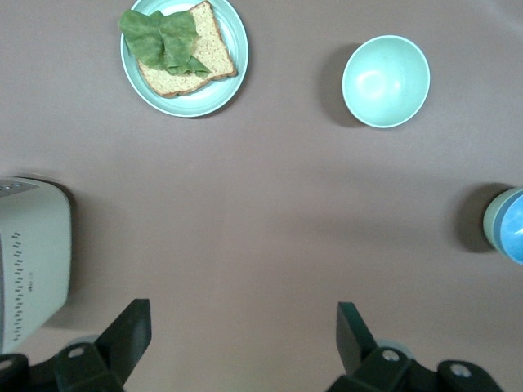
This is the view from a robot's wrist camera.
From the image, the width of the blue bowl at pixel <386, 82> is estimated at 13.3 cm.
